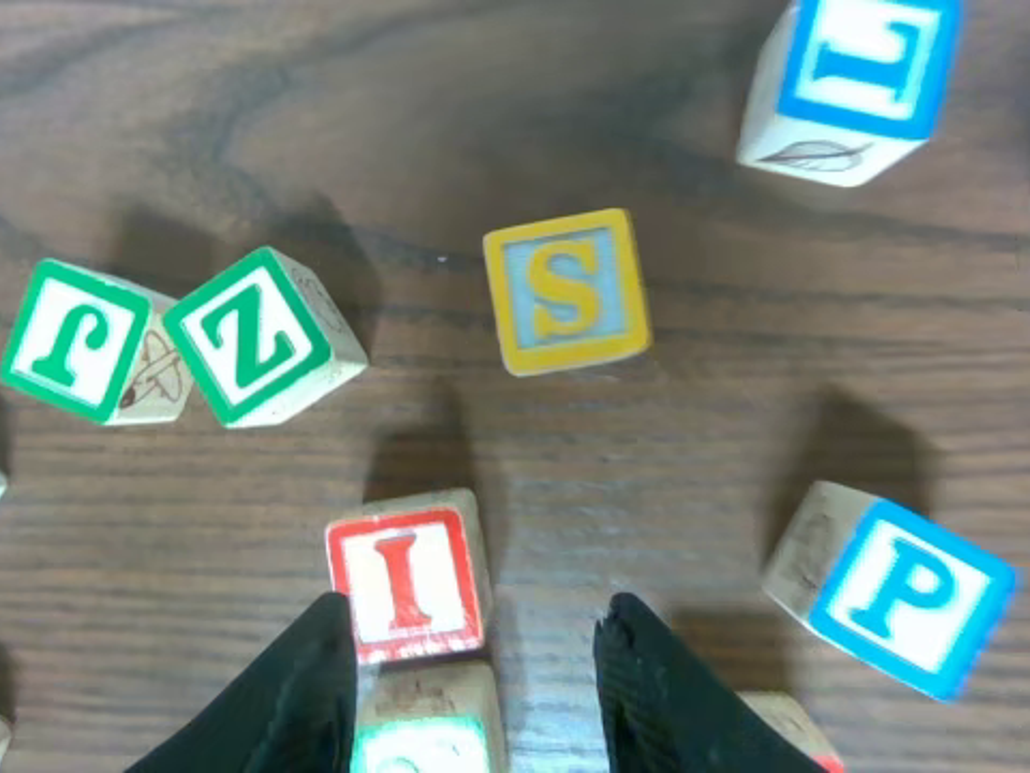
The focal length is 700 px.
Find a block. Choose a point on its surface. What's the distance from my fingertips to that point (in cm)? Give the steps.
Where the fingertips would meet: at (463, 634), depth ≈ 9.5 cm
Block: at (878, 578), depth ≈ 13.6 cm
Forward = object depth − fingertip depth = 13.6 − 9.5 = 4.1 cm
Right of the fingertips ≈ 8.1 cm
Down from the fingertips ≈ 0.4 cm
Straight-line distance = √(forward² + right² + down²) = √(4.1² + 8.1² + 0.4²) = 9.1 cm
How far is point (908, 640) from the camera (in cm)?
13.5
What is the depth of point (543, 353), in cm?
14.4
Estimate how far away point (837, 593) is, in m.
0.136
